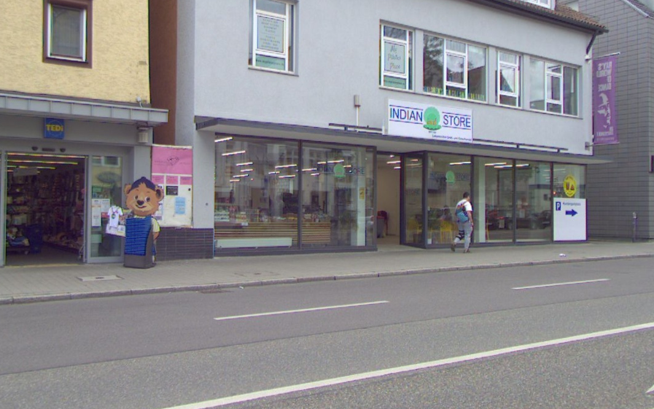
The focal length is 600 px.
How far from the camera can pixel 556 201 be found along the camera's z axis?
2403cm

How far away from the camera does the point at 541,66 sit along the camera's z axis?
23.5m

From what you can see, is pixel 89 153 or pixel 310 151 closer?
pixel 89 153

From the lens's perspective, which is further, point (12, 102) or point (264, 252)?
point (264, 252)

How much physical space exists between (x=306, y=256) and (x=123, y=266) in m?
4.62

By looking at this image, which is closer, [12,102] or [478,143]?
[12,102]

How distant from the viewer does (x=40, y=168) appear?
20.6 metres

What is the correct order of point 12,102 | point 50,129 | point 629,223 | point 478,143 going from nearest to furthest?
point 12,102 < point 50,129 < point 478,143 < point 629,223

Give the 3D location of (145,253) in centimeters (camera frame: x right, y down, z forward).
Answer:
(-394, 102, 1270)

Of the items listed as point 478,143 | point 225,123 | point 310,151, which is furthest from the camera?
point 310,151

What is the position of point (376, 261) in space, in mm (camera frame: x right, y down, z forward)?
(1093, 1265, 14384)

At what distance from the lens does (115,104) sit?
12204mm

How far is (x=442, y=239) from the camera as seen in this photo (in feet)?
60.6

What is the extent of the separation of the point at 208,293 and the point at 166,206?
16.4 feet

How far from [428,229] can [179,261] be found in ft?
36.1

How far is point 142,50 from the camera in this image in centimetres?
1352

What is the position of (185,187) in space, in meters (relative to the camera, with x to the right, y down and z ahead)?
(-3.43, -0.39, 14.21)

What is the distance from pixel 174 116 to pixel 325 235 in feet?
18.7

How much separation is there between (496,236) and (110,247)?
1367 centimetres

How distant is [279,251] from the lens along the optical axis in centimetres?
1550

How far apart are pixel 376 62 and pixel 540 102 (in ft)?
26.9

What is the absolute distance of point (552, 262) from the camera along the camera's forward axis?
15654 mm

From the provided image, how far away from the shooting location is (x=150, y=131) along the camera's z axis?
16.1 meters
